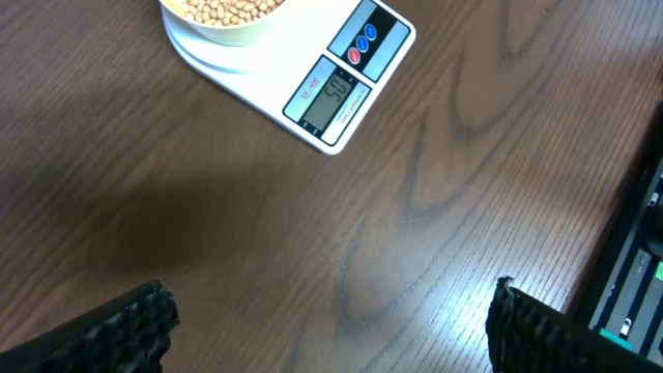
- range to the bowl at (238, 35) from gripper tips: 237 mm
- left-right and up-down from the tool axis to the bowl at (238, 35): 74 mm to the left, then 63 mm up
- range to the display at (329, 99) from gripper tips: 234 mm
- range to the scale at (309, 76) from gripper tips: 246 mm
